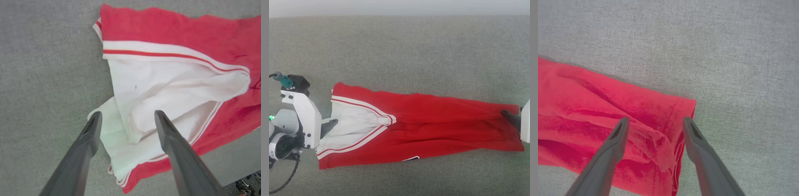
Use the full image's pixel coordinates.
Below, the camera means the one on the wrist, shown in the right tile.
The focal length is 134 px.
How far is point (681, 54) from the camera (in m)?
0.156
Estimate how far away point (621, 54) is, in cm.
16.4
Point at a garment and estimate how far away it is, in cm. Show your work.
Position in the image: (560, 108)
Opposite edges: (565, 167), (590, 71)
Size in the image = sqrt((590 - 565)^2 + (167 - 71)^2) = 99 px
True size: about 11.0 cm
Depth = focal length * true size / size in the image = 134 * 11.0 / 99 = 14.9 cm
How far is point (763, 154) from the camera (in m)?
0.139
